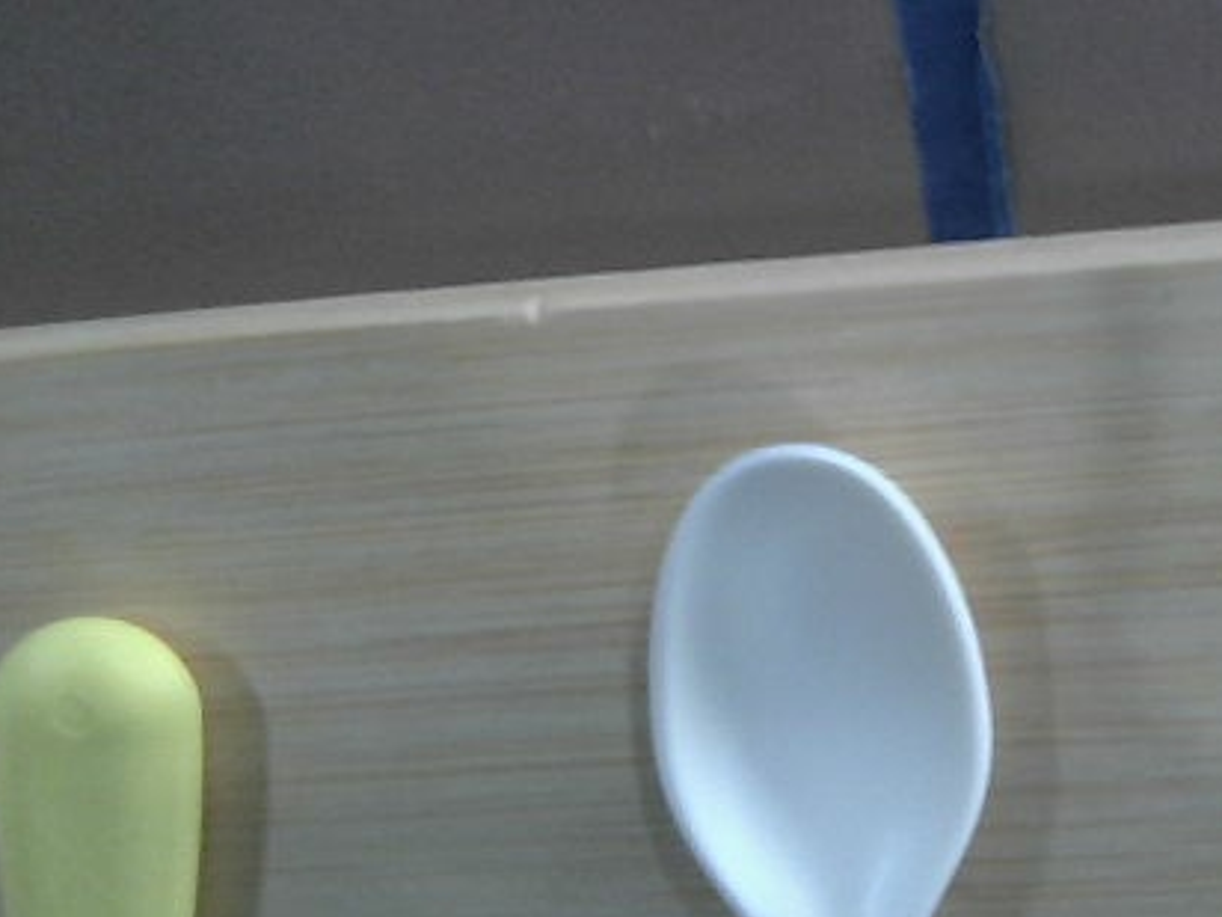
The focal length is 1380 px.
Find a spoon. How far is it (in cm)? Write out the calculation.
Pixel: (820, 681)
Edge pixels: (659, 767), (989, 767)
Size in the image = 989 − 659 = 330 px
True size ≈ 3.3 cm
Distance from the camera = focal length × true size ÷ size in the image = 1380 × 3.3 ÷ 330 = 13.8 cm
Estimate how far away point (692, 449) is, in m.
0.14
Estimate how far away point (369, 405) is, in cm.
14.2
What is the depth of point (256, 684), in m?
0.15
